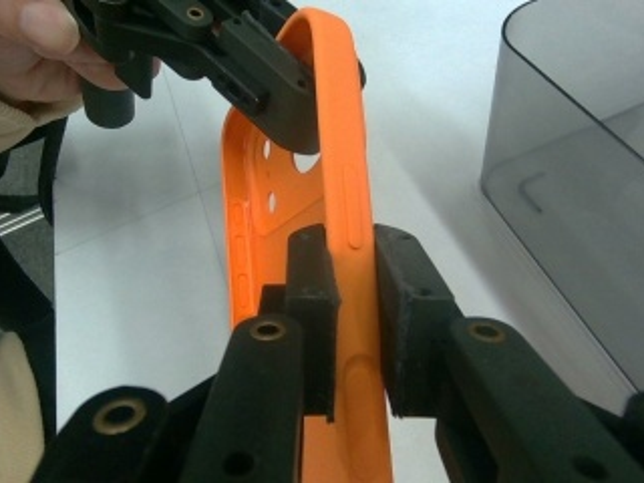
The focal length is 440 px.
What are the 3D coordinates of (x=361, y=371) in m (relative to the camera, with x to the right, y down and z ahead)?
(0.008, 0.027, 0.090)

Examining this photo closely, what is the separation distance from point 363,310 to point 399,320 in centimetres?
1.5

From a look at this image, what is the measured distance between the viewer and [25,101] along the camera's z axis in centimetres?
21.9

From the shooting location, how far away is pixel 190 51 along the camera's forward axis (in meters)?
0.149

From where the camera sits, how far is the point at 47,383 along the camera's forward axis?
356mm

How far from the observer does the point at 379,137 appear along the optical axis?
0.961 ft

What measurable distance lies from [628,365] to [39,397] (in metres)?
0.398

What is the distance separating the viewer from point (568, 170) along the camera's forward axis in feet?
0.552

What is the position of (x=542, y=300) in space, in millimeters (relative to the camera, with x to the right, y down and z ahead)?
(108, 29, 216)

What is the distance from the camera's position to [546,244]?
210 millimetres

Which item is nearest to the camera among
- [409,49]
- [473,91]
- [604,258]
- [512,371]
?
[512,371]

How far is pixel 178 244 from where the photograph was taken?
277 mm

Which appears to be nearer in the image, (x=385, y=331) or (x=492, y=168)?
(x=385, y=331)

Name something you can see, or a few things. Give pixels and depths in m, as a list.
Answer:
- wall (626, 190): 0.142 m

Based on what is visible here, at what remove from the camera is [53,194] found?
0.322 m

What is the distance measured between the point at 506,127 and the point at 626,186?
0.068m

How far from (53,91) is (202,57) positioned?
11.3 cm

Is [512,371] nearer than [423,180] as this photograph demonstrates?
Yes
